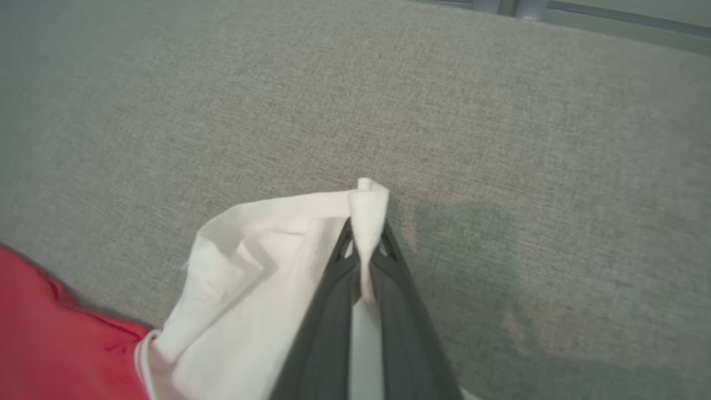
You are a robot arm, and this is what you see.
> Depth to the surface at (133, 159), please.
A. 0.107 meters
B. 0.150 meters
B
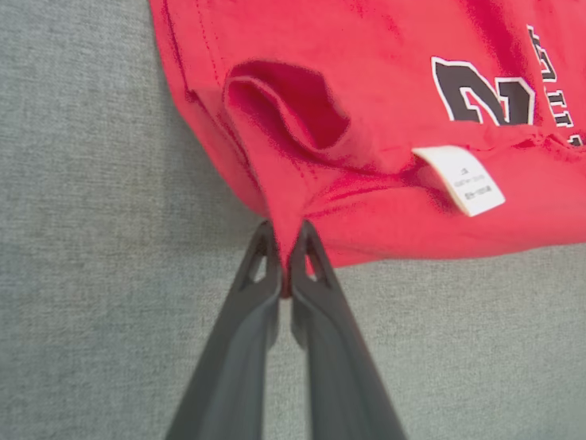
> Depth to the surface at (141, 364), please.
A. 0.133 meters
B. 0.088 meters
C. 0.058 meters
A
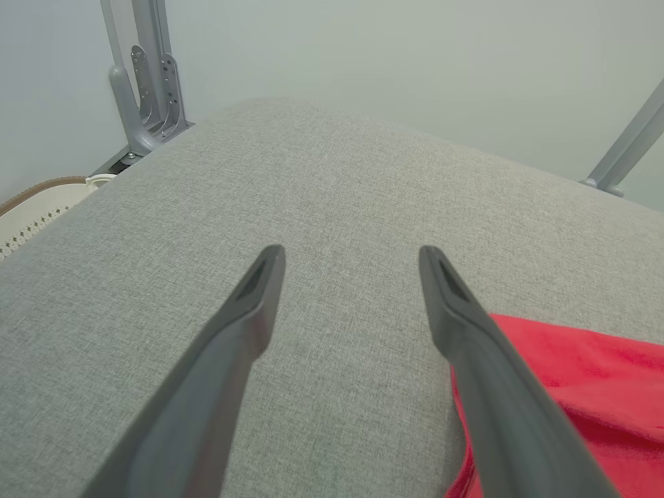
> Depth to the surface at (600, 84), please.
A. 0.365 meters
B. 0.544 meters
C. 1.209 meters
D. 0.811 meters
B
